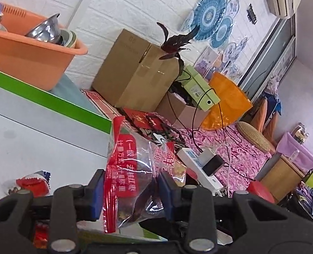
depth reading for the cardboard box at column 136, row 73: 0.76 meters
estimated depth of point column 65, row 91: 0.51 meters
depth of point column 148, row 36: 0.89 meters
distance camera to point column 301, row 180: 2.09 meters
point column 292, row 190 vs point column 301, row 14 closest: Point column 301, row 14
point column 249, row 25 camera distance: 1.48 meters
